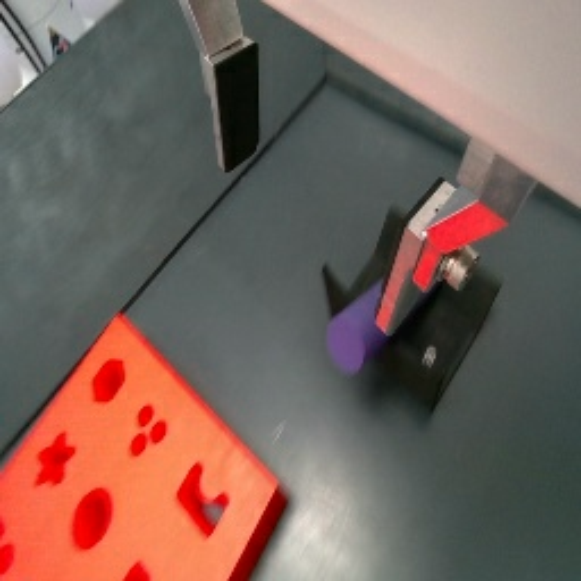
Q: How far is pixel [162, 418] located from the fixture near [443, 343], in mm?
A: I'd say 269 mm.
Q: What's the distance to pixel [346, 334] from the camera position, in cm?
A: The camera is 25.1 cm from pixel [346, 334].
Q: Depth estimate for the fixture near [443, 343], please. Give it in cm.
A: 33.7 cm or so.
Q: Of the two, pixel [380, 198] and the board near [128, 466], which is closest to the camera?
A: That's the board near [128, 466].
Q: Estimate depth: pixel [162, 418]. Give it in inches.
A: Roughly 12.8 in.
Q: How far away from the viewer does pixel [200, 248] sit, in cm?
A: Pixel [200, 248] sits about 46.4 cm away.
